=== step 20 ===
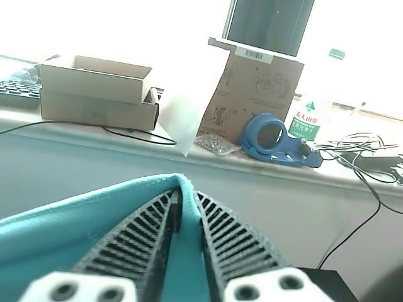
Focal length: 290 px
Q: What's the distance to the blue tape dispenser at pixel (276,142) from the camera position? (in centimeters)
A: roughly 62.2 cm
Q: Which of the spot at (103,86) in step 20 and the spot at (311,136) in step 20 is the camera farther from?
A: the spot at (311,136) in step 20
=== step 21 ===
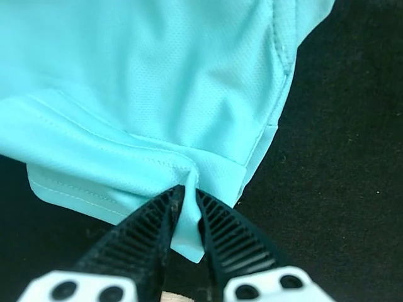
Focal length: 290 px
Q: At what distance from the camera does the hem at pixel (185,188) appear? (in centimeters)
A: roughly 13.1 cm
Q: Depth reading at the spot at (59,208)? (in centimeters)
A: roughly 18.4 cm
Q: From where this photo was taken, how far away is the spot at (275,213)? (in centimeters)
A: roughly 17.6 cm
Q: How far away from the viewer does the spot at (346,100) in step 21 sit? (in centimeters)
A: roughly 15.2 cm
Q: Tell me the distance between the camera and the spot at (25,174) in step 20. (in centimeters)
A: roughly 52.8 cm
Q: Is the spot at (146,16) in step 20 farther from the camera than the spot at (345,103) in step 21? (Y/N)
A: Y
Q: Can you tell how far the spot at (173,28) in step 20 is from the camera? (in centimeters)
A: roughly 95.0 cm
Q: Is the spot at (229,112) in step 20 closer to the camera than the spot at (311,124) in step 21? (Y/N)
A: N
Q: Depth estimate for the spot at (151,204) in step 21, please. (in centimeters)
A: roughly 11.4 cm
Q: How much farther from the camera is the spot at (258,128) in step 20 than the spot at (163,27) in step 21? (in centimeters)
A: 45.3 cm
